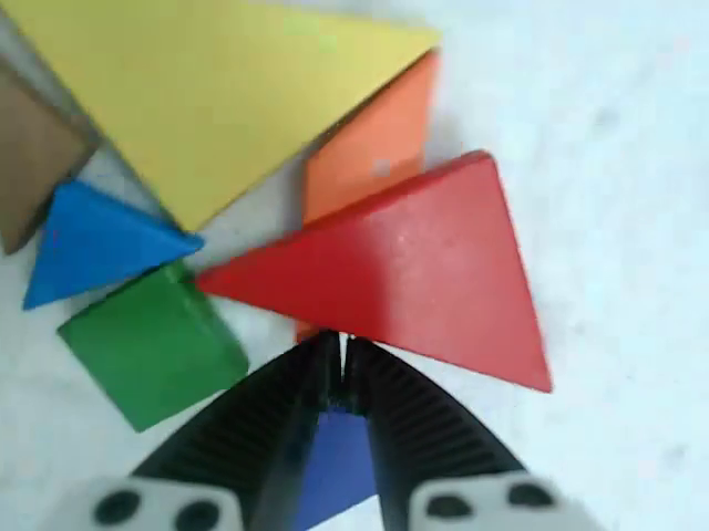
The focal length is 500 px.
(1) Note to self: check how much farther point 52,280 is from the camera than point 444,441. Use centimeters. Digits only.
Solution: 3.1
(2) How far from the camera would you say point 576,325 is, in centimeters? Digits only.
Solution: 14.1
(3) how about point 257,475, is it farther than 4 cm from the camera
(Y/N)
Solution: Y
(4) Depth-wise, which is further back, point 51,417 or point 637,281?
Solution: point 51,417
